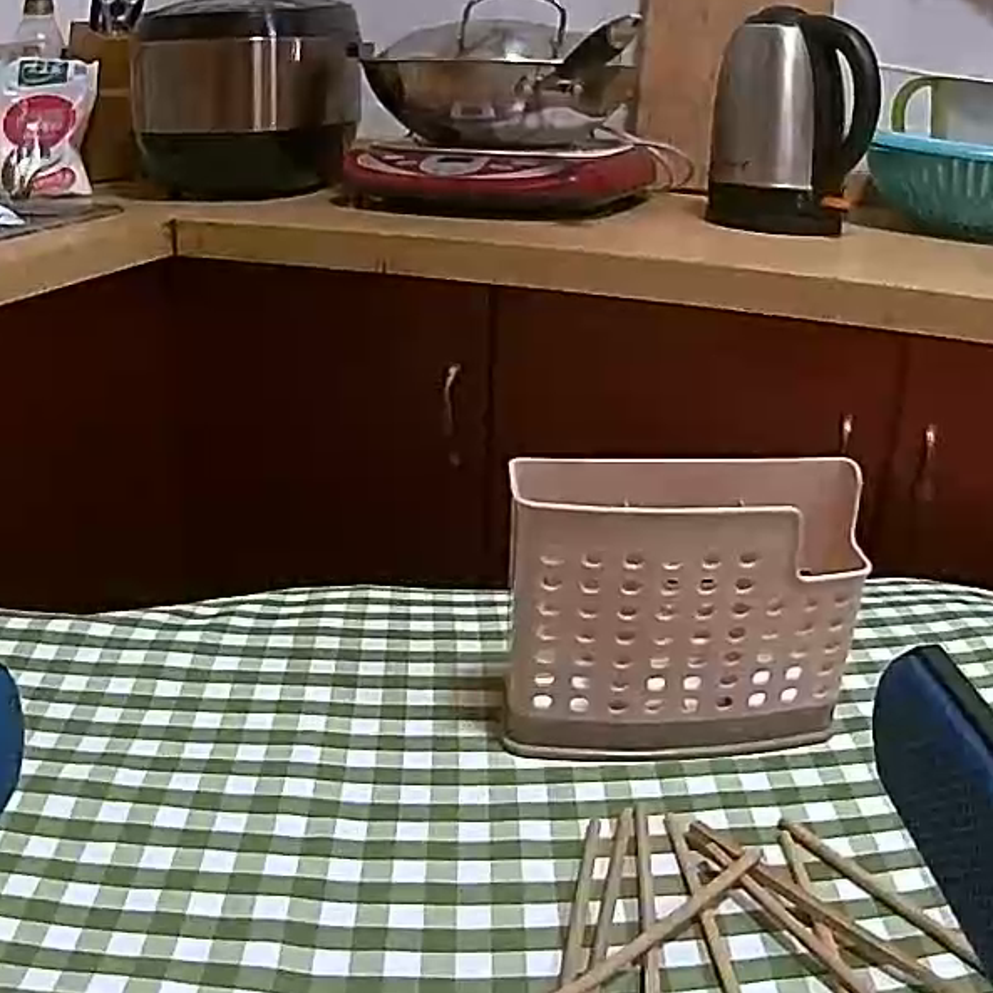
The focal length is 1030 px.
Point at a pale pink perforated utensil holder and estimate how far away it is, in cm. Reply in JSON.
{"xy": [687, 595], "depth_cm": 48.3}
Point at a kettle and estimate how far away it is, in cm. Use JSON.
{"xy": [799, 81], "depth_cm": 97.6}
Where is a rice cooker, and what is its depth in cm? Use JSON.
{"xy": [241, 81], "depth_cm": 112.4}
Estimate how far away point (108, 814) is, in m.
0.45
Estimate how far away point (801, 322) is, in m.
0.83
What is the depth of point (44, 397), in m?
0.90
